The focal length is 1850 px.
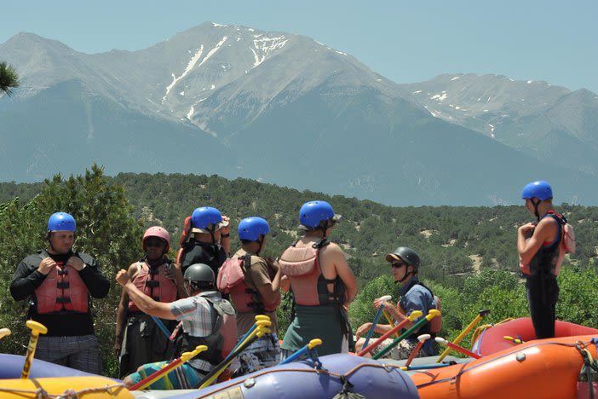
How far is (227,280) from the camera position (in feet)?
47.7

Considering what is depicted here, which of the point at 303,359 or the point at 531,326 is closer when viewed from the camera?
the point at 303,359

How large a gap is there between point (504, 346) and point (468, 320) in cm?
5581

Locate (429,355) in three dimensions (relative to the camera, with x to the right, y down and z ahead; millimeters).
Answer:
(1240, 1474, 17548)

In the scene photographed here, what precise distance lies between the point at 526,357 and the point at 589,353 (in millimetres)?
541

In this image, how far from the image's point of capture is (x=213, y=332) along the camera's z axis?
40.7 ft

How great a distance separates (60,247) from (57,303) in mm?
540

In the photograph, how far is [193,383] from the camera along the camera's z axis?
12.3 m

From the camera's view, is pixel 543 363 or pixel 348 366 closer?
pixel 348 366

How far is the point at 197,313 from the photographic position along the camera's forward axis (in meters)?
12.2

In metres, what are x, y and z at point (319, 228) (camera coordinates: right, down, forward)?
(0.15, 0.22, 14.13)

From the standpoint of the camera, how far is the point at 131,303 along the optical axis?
15.4 metres

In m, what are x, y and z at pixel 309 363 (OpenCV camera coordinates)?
(0.06, 0.99, 11.13)

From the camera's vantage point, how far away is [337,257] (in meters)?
13.6

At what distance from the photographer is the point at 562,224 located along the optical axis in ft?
50.0

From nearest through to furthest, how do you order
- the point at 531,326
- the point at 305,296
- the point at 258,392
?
1. the point at 258,392
2. the point at 305,296
3. the point at 531,326

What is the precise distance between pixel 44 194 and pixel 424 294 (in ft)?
93.3

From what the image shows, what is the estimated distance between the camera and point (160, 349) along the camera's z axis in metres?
15.0

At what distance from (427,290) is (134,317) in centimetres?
269

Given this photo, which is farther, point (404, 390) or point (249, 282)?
point (249, 282)

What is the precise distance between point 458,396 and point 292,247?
5.53ft

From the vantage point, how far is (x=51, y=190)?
43250 mm

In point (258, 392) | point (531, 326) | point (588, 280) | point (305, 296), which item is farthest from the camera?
point (588, 280)
